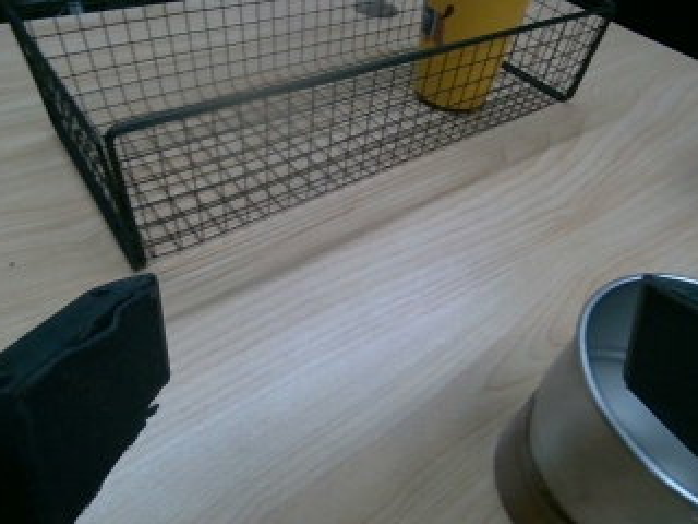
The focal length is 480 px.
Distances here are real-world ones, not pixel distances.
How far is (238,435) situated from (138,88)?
0.905 feet

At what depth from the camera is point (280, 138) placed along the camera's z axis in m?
0.322

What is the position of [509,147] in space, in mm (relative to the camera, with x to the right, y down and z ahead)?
(117, -84, 346)

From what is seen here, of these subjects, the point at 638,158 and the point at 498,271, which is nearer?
the point at 498,271

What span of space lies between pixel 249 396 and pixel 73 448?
5.58 inches

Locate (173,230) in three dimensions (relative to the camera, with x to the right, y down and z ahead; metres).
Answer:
(-0.095, -0.017, 0.256)

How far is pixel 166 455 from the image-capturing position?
0.181 m

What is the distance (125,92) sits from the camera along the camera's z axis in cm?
34.0

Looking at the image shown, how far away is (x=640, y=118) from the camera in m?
0.398

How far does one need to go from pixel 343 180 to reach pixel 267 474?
181mm

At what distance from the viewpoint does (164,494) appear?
172 mm

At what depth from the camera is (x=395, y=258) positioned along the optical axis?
261mm

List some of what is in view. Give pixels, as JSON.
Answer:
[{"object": "cup", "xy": [627, 426]}]

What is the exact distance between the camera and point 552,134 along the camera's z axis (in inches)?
14.38

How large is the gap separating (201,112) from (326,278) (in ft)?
0.327

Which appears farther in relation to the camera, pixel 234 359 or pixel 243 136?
pixel 243 136

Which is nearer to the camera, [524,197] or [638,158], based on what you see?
[524,197]

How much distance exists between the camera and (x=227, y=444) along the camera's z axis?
18.6 cm
